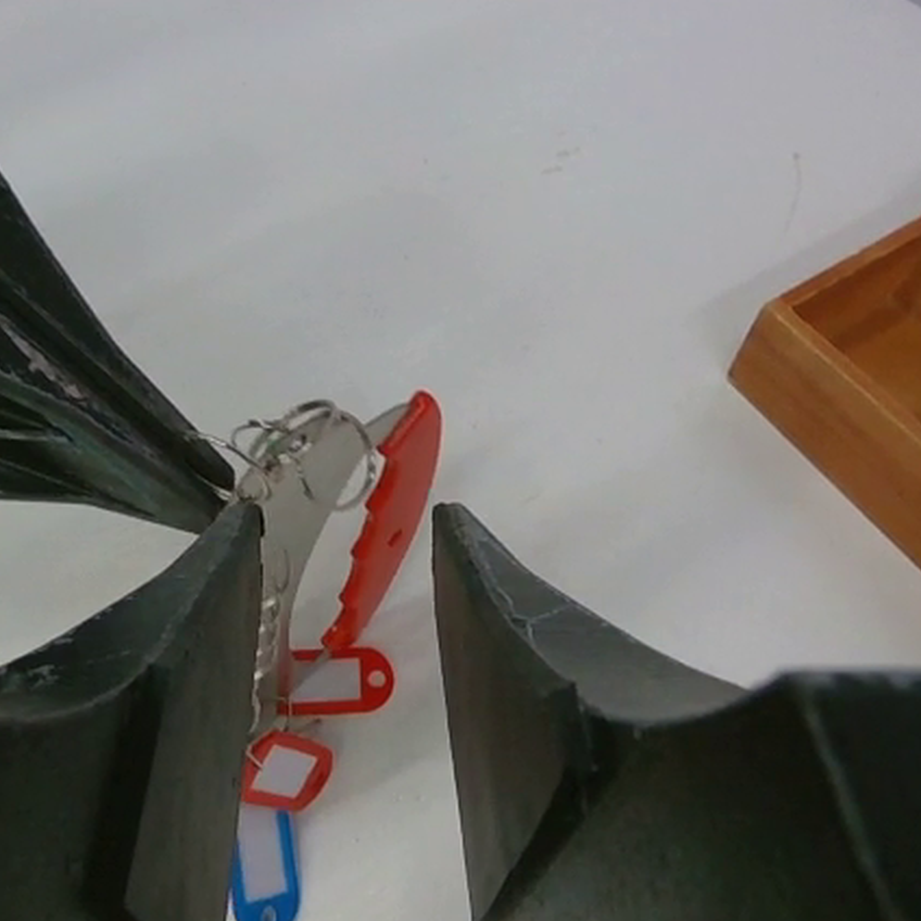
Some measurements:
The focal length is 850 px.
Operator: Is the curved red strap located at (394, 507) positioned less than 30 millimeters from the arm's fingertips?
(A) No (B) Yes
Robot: (A) No
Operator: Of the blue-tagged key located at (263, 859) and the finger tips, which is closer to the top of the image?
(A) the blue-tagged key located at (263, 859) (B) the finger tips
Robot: (B) the finger tips
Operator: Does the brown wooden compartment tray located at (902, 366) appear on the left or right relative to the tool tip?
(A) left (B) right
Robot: (B) right
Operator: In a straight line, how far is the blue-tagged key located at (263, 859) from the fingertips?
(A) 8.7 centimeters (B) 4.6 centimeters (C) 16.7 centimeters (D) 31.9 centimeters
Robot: (C) 16.7 centimeters
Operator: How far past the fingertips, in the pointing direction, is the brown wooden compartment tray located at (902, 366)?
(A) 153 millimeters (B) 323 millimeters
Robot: (A) 153 millimeters
